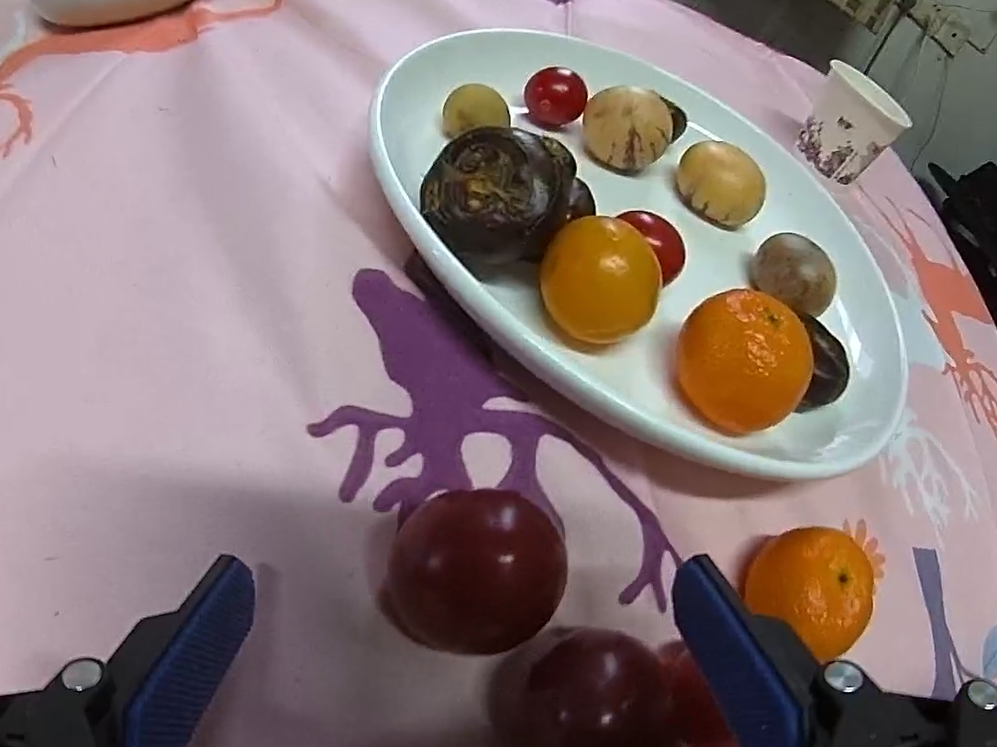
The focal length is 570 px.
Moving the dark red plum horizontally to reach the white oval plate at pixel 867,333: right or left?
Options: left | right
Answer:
right
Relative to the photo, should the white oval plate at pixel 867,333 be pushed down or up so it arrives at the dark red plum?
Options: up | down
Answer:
down
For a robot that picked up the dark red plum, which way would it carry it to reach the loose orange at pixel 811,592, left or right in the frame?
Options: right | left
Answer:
right
